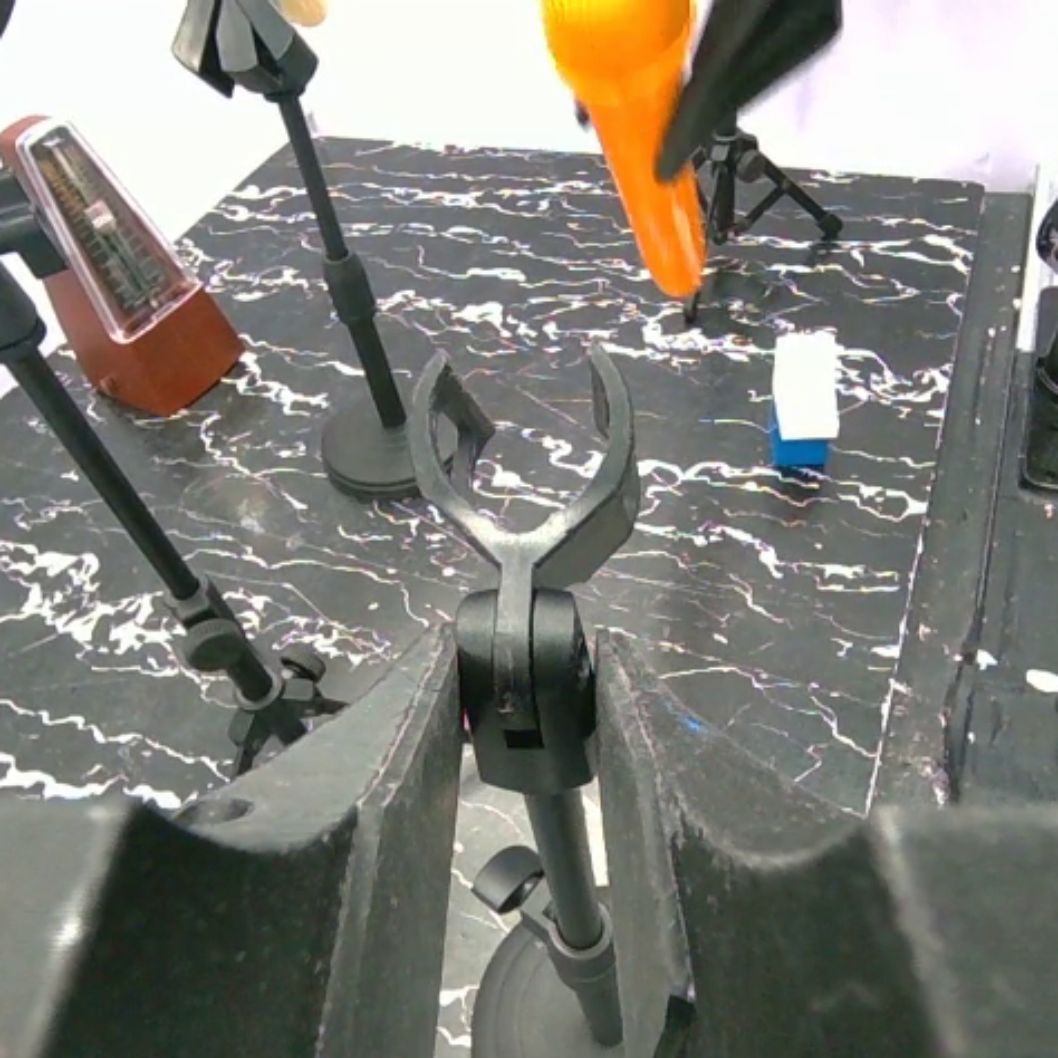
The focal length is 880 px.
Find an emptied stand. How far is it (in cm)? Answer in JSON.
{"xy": [235, 43], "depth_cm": 35.7}
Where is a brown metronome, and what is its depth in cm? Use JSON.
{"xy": [150, 340], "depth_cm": 63.1}
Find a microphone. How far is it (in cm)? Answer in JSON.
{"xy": [617, 50], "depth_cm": 26.1}
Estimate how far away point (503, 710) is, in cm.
13.3
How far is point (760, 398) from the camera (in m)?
0.593
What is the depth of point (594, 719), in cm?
14.3
